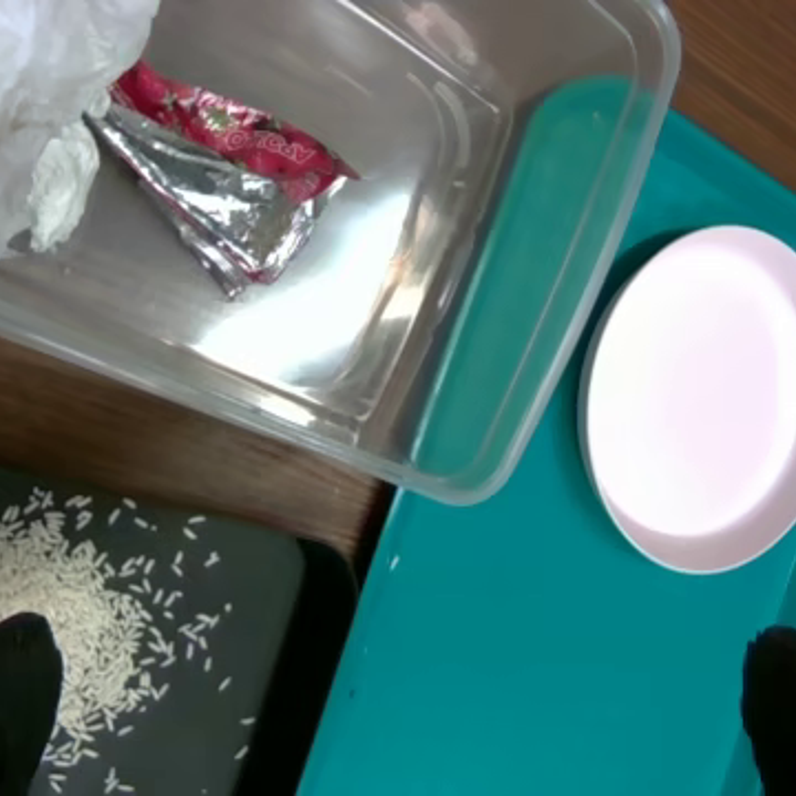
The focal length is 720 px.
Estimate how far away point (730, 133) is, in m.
0.398
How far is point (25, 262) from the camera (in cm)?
26.5
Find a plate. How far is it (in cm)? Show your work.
Position in the image: (715, 368)
Edge pixels: (711, 228), (711, 571)
Span in the image = 571 − 228 = 343 px
True span ≈ 18.4 cm
Depth = focal length × true span ÷ span in the image = 720 × 18.4 ÷ 343 = 38.6 cm
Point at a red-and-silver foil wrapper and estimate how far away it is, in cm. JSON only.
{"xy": [242, 224], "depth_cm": 27.2}
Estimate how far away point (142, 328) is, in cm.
28.4
